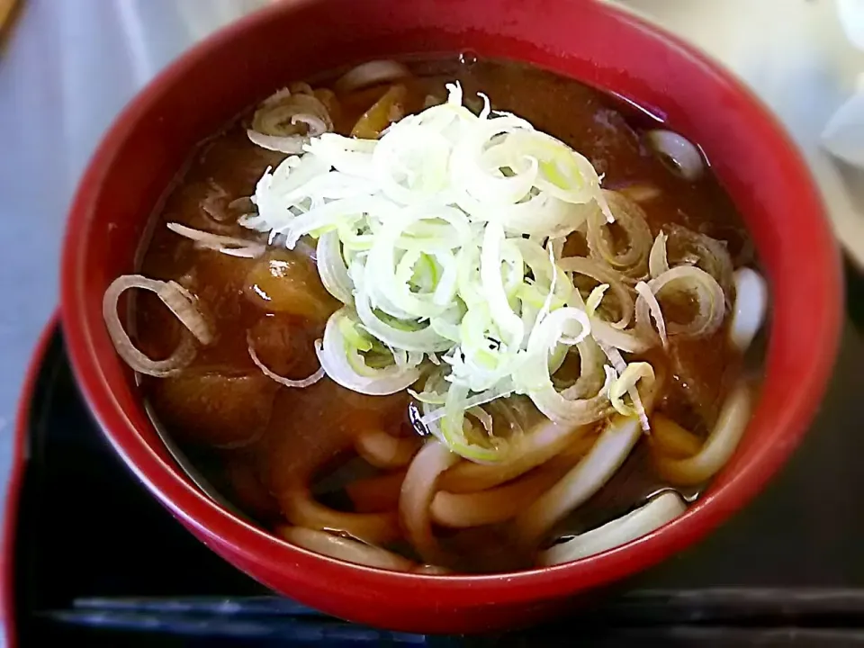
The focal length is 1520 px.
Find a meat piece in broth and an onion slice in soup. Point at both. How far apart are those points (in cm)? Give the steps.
Meat piece in broth: at (215, 406), depth ≈ 31.9 cm
Onion slice in soup: at (175, 307), depth ≈ 32.8 cm
Difference across the image ≈ 2.3 cm
Depth difference = 32.8 - 31.9 = 0.9 cm
Total distance = sqrt(difference across the image^2 + depth difference^2) = sqrt(2.3^2 + 0.9^2) = 2.5 cm
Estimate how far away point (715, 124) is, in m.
0.34
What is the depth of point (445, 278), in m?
0.31
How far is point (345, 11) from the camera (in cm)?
35.2
